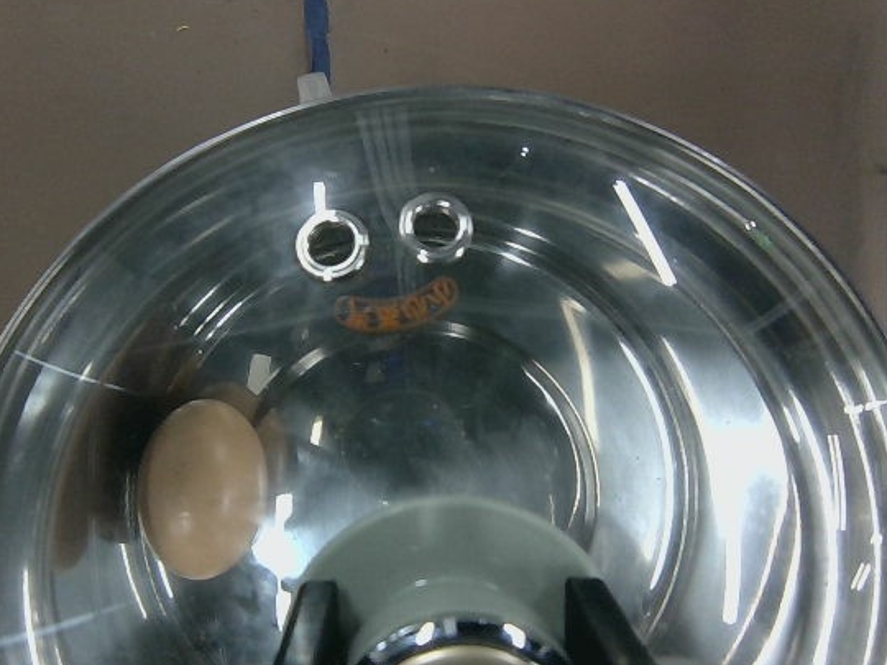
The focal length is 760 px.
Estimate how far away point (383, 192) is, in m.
0.208
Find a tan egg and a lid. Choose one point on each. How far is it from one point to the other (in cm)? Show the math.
Tan egg: pixel (204, 476), depth: about 24.0 cm
Lid: pixel (514, 298), depth: about 24.6 cm
Offset across the image: about 11.4 cm
Depth offset = 24.6 - 24.0 = 0.6 cm
Distance = sqrt(offset across the image^2 + depth offset^2) = sqrt(11.4^2 + 0.6^2) = 11.4 cm
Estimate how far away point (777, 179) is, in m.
0.314
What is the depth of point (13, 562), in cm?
19.1
